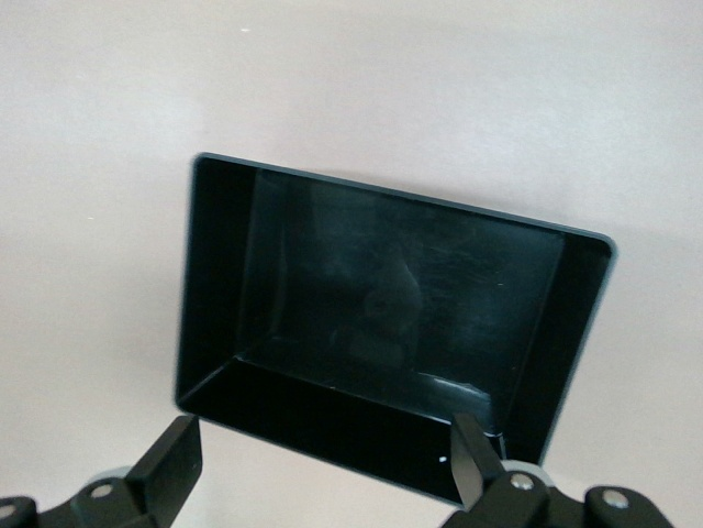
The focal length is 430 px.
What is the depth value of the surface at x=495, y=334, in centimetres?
Somewhere near 41.1 cm.

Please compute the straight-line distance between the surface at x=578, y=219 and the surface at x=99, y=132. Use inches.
approx 20.0 in

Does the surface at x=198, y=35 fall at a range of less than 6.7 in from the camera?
no

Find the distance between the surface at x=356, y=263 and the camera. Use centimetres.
That's 43.2 cm.

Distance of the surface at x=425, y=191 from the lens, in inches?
It's 15.8 in away.

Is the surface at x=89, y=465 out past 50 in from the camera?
no

